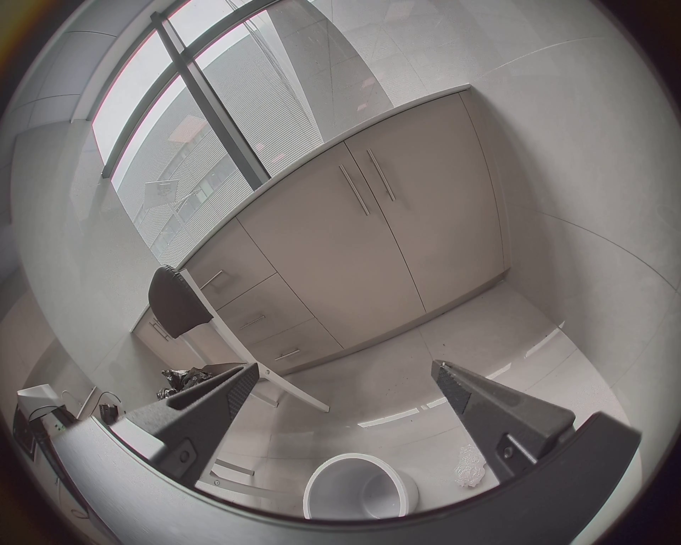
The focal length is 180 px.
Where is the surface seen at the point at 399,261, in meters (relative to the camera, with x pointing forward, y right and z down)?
(0.574, 0.189, -0.036)

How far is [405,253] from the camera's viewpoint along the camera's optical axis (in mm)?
562

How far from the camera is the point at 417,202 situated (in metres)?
0.485

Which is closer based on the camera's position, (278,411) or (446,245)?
(446,245)

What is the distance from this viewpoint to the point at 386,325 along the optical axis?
0.704 meters

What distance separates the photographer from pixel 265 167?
2.846ft

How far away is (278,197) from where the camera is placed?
47.5cm

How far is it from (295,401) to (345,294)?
24.68 inches

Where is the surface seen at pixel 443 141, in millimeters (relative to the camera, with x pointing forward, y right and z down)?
(400, 288, -365)

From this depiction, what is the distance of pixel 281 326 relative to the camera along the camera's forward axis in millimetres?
702

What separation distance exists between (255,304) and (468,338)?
2.728 ft

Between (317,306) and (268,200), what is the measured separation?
0.388 meters

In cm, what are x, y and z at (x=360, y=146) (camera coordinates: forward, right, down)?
(41.9, 5.2, -32.8)

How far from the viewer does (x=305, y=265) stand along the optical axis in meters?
0.577

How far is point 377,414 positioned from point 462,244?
0.672 meters

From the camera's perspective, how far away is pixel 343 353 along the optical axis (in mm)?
865

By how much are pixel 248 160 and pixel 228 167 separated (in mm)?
136

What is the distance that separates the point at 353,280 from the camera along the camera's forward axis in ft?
1.985

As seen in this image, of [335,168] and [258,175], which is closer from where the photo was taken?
[335,168]

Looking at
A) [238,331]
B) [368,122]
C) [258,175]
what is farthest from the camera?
[258,175]

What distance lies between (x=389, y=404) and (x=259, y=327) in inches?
23.14

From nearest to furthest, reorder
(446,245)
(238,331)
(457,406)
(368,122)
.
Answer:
(457,406) < (368,122) < (446,245) < (238,331)

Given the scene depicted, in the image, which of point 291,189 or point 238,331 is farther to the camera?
point 238,331
